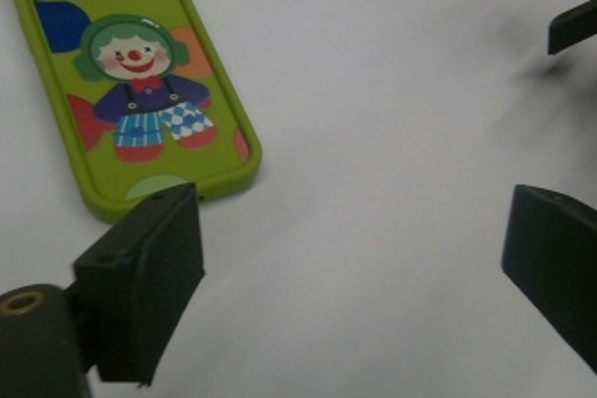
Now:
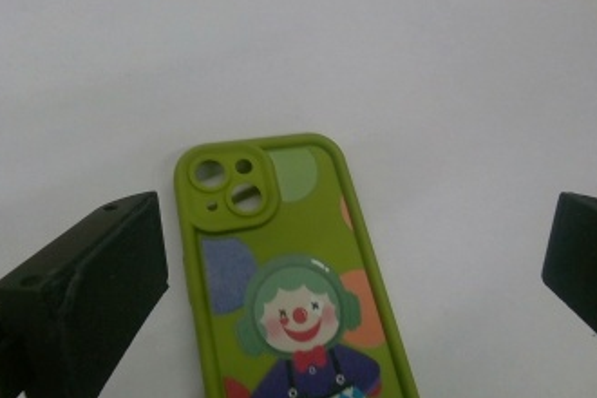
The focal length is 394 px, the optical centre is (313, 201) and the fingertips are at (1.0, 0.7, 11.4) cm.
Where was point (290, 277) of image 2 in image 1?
[123, 30]
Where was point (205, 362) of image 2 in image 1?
[48, 85]
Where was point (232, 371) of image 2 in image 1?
[74, 91]
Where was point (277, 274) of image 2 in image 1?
[111, 27]
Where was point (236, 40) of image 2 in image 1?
out of view
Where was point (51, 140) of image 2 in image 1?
out of view
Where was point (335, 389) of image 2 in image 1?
[170, 103]
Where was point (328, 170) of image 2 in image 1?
out of view
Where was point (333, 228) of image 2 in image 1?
out of view
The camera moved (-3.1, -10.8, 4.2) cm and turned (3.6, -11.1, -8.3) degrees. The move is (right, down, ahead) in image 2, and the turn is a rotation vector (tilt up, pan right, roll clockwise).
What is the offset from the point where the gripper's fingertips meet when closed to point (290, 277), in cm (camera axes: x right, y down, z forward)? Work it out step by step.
Same point in image 1: (123, 30)
Lens distortion: small
With the camera's turn undone = (123, 30) rotated by (-3.6, 11.1, 8.3) degrees = (235, 50)
Shift in y = 50 - 277 = -227 px
Pixels from centre = 50 - 201 = -151 px
Depth = (focal length * move down - pixels from centre * move ahead) / shift = (394 * (-10.8) - (-151) * 4.2) / (-227) = (-4255.2 - (-634.2)) / (-227) = -3621 / (-227) = 16.0 cm
Right of the camera = (x - centre x) * depth / focal length = (290 - 313) * 16.0 / 394 = -0.9 cm
Down from the camera = (y - centre y) * depth / focal length = (277 - 201) * 16.0 / 394 = 3.1 cm
Offset = (right, down, depth) - fingertips = (-0.9, 3.1, 16.0) - (1.0, 0.7, 11.4) = (-1.9, 2.4, 4.6) cm
If I closed now, would that point be between the fingertips? no
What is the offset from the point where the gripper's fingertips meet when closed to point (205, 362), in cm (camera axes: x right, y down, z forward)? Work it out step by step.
Same point in image 1: (48, 85)
Lens distortion: small
With the camera's turn undone = (48, 85) rotated by (-3.6, 11.1, 8.3) degrees = (165, 94)
Shift in y = 94 - 362 = -268 px
Pixels from centre = 94 - 201 = -107 px
Depth = (focal length * move down - pixels from centre * move ahead) / shift = (394 * (-10.8) - (-107) * 4.2) / (-268) = (-4255.2 - (-449.4)) / (-268) = -3805.8 / (-268) = 14.2 cm
Right of the camera = (x - centre x) * depth / focal length = (205 - 313) * 14.2 / 394 = -3.9 cm
Down from the camera = (y - centre y) * depth / focal length = (362 - 201) * 14.2 / 394 = 5.8 cm
Offset = (right, down, depth) - fingertips = (-3.9, 5.8, 14.2) - (1.0, 0.7, 11.4) = (-4.9, 5.1, 2.8) cm
If I closed now, would that point be between the fingertips? no
